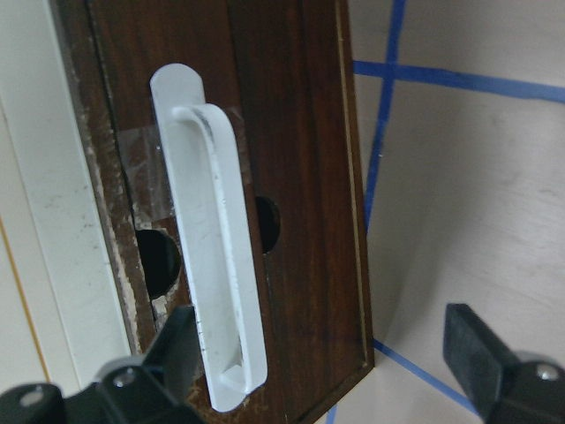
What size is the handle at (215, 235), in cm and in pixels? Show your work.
Actual size ≈ 18.4 cm
Opposite edges: (183, 64), (246, 394)
Apparent size = √((246 − 183)² + (394 − 64)²) = 336 px
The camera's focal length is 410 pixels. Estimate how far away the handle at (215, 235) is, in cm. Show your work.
Depth = focal length × actual size ÷ apparent size = 410 × 18.4 ÷ 336 = 22.5 cm
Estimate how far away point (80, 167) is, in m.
0.192
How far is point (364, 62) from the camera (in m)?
0.309
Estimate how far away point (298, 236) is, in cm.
29.4
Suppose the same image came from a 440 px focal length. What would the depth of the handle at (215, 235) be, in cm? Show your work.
Depth = focal length × actual size ÷ apparent size = 440 × 18.4 ÷ 336 = 24.1 cm
